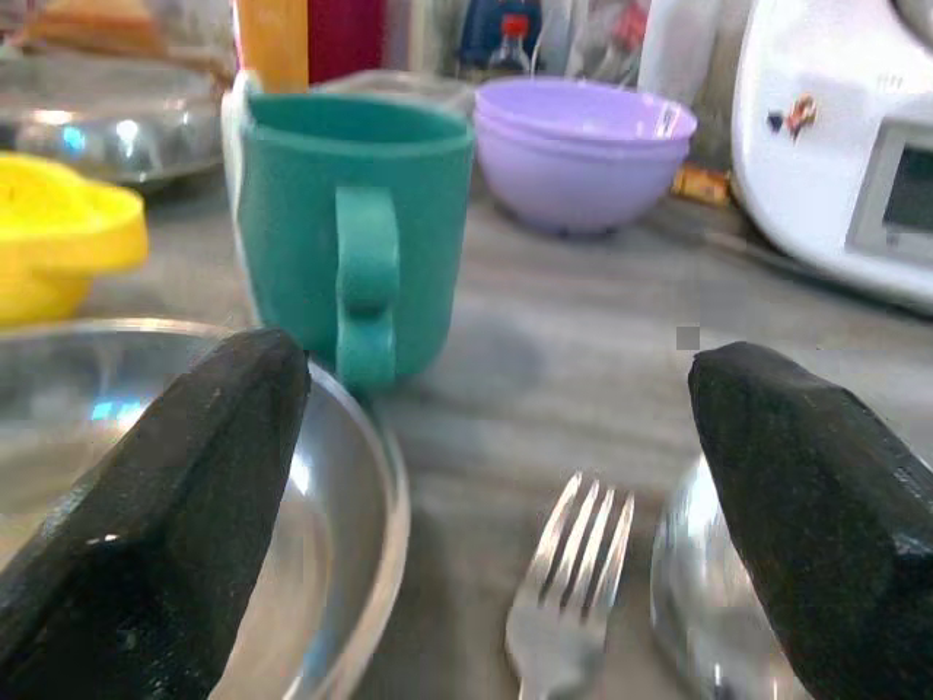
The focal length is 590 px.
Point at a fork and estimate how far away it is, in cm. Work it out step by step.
Pixel: (566, 613)
Endpoints: (523, 579), (614, 600)
Span in pixels = sqrt((614 - 523)^2 + (600 - 579)^2) = 93 px
True span: about 2.3 cm
Distance from the camera = focal length * true span / span in pixels = 590 * 2.3 / 93 = 14.6 cm
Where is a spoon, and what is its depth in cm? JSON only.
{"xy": [700, 613], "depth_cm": 14.3}
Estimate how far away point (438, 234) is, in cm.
18.0
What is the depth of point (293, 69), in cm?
40.7
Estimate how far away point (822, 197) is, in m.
0.34
